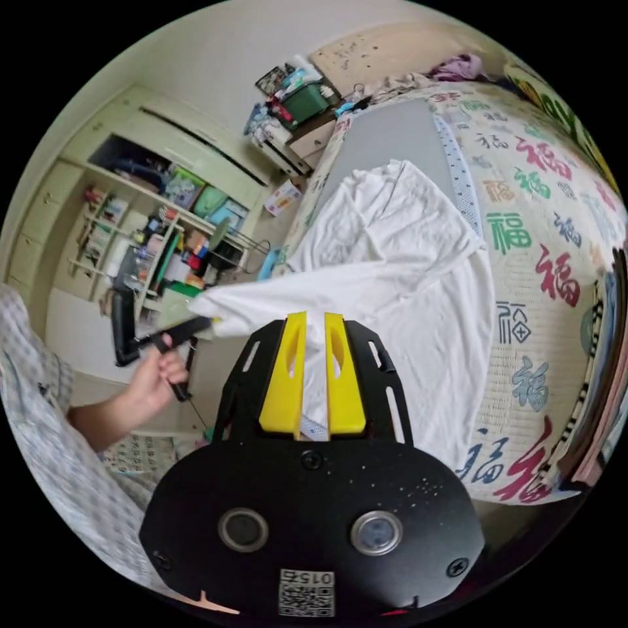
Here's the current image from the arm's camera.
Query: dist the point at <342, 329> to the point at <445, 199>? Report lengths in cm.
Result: I get 43.9 centimeters.
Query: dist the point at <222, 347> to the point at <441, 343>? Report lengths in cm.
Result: I get 193.0 centimeters.
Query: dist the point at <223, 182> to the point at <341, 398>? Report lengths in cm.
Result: I get 244.2 centimeters.
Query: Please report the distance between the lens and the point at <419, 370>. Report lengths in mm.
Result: 276 millimeters from the camera.
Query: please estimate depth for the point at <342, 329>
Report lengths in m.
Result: Maybe 0.104 meters.
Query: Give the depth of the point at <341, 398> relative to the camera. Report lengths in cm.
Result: The depth is 6.8 centimeters.
